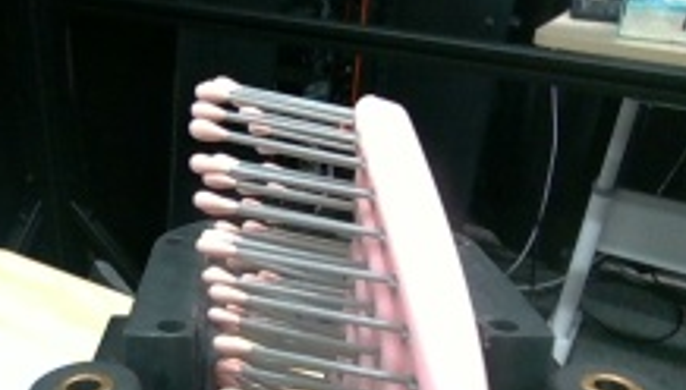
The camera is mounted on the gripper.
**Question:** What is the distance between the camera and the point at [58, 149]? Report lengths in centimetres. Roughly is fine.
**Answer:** 137 cm from the camera.

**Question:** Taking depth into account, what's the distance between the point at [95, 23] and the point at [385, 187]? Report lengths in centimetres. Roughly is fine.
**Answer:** I get 134 cm.

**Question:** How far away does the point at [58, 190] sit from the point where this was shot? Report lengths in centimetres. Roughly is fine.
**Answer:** That's 139 cm.

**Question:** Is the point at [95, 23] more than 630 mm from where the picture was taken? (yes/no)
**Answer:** Yes.

